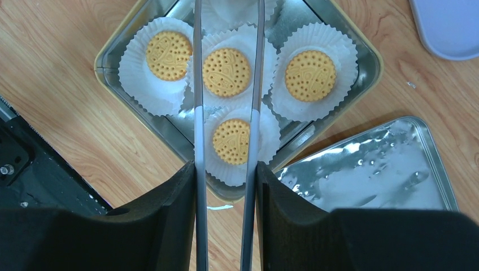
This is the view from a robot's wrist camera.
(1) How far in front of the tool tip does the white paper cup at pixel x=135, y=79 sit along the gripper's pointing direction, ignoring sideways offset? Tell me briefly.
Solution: It's 11 centimetres.
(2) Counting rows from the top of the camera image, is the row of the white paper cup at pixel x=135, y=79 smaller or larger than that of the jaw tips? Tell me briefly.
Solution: The row number is smaller for the white paper cup at pixel x=135, y=79.
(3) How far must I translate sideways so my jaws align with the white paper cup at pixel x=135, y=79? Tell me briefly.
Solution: Close to 9 centimetres left.
